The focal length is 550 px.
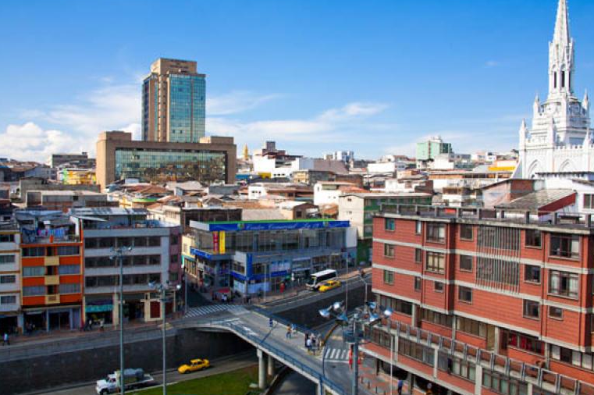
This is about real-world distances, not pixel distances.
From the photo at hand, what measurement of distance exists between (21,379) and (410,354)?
1271 inches

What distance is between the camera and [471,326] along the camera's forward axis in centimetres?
3897

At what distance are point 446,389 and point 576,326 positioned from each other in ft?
37.8

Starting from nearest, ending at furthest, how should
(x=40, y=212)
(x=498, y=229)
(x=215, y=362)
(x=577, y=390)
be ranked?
1. (x=577, y=390)
2. (x=498, y=229)
3. (x=215, y=362)
4. (x=40, y=212)

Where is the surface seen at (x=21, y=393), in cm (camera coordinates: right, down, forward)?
(-2318, 1646, 4608)

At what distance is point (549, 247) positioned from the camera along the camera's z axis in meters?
33.8

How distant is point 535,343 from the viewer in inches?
1371

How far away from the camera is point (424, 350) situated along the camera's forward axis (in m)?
40.4

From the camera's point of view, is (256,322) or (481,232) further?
(256,322)

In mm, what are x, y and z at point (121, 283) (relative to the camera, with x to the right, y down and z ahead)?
(-15018, 7380, 46875)

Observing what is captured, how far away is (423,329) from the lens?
42185 mm

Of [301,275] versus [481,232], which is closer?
[481,232]

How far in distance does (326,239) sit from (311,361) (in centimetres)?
3346

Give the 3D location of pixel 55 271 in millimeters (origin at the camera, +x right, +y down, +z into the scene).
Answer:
(-23821, 7267, 53975)

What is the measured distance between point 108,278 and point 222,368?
14.8 metres

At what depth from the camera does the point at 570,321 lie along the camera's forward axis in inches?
1277

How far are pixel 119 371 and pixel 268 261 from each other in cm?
2513

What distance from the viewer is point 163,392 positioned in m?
42.9

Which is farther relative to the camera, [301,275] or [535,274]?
[301,275]

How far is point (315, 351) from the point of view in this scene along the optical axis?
47953 millimetres

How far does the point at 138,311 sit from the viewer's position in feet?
189

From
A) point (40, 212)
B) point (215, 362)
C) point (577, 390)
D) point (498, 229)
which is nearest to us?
point (577, 390)

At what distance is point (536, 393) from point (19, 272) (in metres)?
45.7
